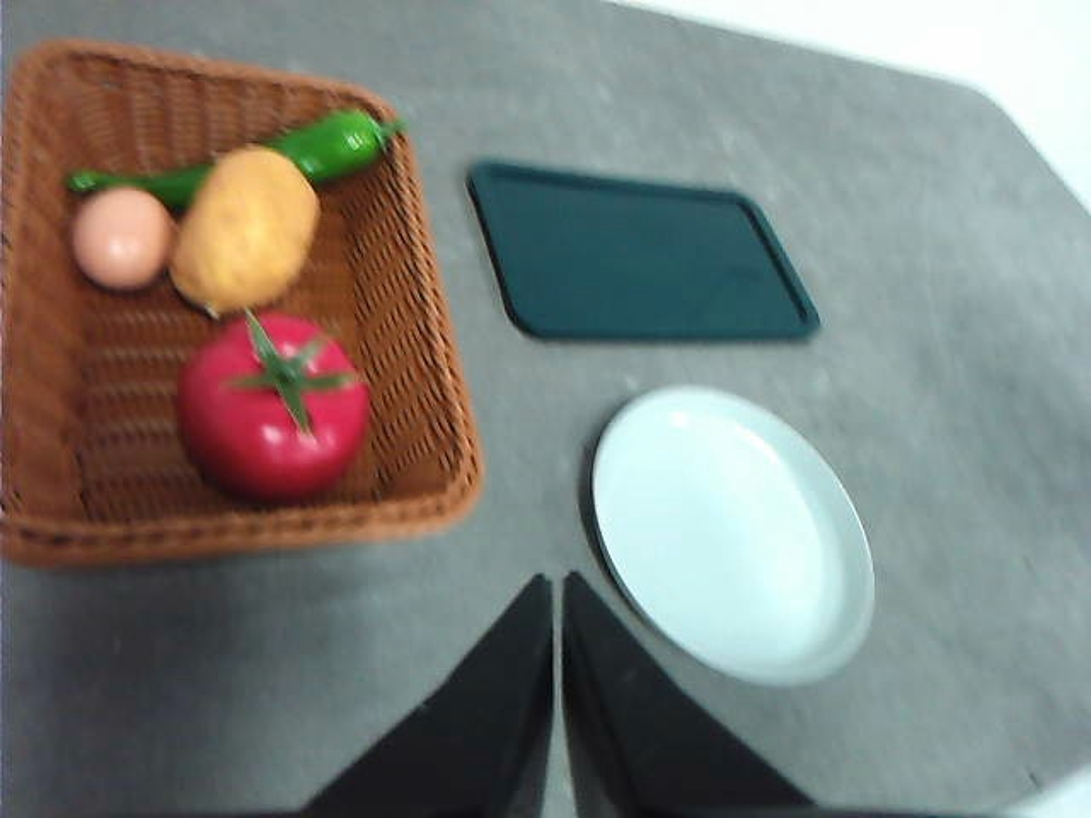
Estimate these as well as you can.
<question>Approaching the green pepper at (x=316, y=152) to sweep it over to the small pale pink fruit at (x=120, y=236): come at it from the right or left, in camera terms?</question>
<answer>Right</answer>
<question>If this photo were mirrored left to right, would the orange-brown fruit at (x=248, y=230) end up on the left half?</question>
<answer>No</answer>
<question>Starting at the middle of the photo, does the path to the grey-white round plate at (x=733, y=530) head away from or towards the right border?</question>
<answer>Towards</answer>
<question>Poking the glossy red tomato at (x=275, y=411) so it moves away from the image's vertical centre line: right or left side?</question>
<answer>Right</answer>
